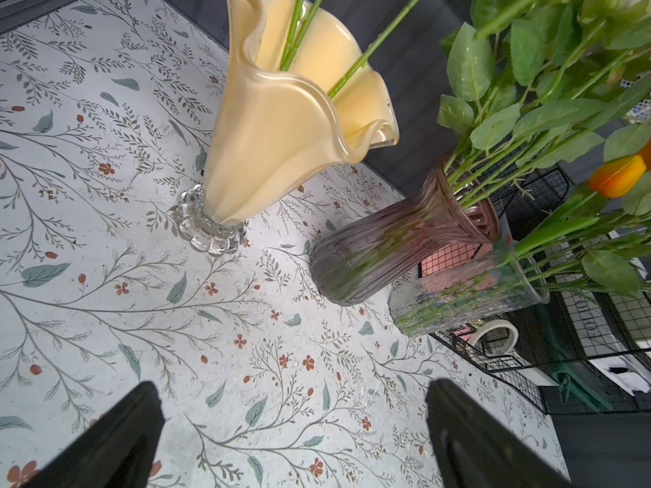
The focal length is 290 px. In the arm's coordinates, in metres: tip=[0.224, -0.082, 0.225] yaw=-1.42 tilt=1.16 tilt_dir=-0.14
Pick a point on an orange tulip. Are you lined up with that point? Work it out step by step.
Orange tulip: pixel (618, 175)
Spot straight below the gripper: (150, 424)
Gap right in the picture ≈ 0.357 m
Gap up in the picture ≈ 0.210 m
Picture right, in the arm's axes = (cos(yaw), sin(yaw)) = (cos(-1.42), sin(-1.42)) = (0.150, -0.989)
Picture up, in the arm's axes = (-sin(yaw), cos(yaw)) = (0.989, 0.150)
Move = gap right × picture right + gap up × picture up = 0.357 × (0.150, -0.989) + 0.210 × (0.989, 0.150) = (0.261, -0.322) m
Goal = tip + move = (0.224, -0.082) + (0.261, -0.322) = (0.485, -0.404) m
Length of the move = √(0.261² + (-0.322)²) = 0.414 m
Lined up (within 0.02 m)? 0.414 ≥ 0.02, so no
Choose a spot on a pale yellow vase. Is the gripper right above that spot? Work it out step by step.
Pale yellow vase: pixel (287, 132)
Spot straight below the gripper: (150, 424)
Gap right in the picture ≈ 0.005 m
Gap up in the picture ≈ 0.144 m
Picture right, in the arm's axes = (cos(yaw), sin(yaw)) = (cos(-1.42), sin(-1.42)) = (0.150, -0.989)
Picture up, in the arm's axes = (-sin(yaw), cos(yaw)) = (0.989, 0.150)
Move = gap right × picture right + gap up × picture up = 0.005 × (0.150, -0.989) + 0.144 × (0.989, 0.150) = (0.143, 0.017) m
Goal = tip + move = (0.224, -0.082) + (0.143, 0.017) = (0.367, -0.065) m
Length of the move = √(0.143² + 0.017²) = 0.144 m
Lined up (within 0.02 m)? 0.144 ≥ 0.02, so no
